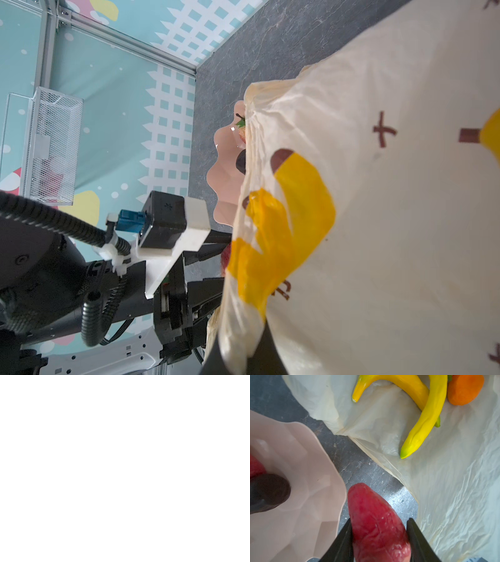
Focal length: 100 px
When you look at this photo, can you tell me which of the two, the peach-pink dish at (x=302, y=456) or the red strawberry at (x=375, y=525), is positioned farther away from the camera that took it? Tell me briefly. The peach-pink dish is more distant.
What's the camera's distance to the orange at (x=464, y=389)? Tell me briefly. Somewhere near 7.4 in.
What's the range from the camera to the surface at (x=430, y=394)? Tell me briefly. The depth is 6.8 in.
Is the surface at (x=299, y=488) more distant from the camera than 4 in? yep
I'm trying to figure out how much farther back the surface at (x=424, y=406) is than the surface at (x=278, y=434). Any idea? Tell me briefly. By about 1.1 in.
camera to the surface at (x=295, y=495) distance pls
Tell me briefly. It's roughly 8.7 in from the lens.
